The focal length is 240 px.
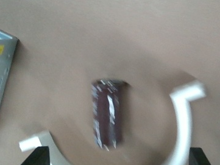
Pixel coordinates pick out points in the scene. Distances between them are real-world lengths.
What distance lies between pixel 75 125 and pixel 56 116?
0.94 inches

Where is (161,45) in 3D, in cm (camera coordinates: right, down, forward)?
(4.8, -3.5, 21.5)

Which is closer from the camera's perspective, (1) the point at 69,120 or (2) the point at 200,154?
(2) the point at 200,154

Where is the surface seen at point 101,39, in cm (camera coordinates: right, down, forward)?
(-0.8, -4.2, 23.3)

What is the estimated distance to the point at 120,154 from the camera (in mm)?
253

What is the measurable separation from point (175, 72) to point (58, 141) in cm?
15.3

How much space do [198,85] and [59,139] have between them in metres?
0.163

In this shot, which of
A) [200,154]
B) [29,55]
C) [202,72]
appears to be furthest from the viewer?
[29,55]

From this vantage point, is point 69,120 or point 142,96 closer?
point 142,96

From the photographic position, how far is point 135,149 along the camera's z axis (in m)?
0.246

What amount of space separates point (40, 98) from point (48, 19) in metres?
0.086

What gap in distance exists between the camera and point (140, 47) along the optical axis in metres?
0.222

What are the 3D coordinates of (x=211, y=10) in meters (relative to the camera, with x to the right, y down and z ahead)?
(0.088, -0.062, 0.194)

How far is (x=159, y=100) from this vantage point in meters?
0.227

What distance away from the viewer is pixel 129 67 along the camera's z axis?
9.04 inches

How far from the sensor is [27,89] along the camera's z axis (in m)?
0.274

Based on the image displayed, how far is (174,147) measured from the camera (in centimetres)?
23.2

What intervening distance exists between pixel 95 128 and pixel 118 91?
4.1 centimetres

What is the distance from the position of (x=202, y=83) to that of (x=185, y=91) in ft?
0.077

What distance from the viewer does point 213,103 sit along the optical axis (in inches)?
8.29

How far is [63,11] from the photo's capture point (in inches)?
9.45

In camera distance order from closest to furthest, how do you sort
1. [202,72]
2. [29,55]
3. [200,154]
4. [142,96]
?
1. [200,154]
2. [202,72]
3. [142,96]
4. [29,55]

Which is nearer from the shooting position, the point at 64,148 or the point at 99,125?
the point at 99,125
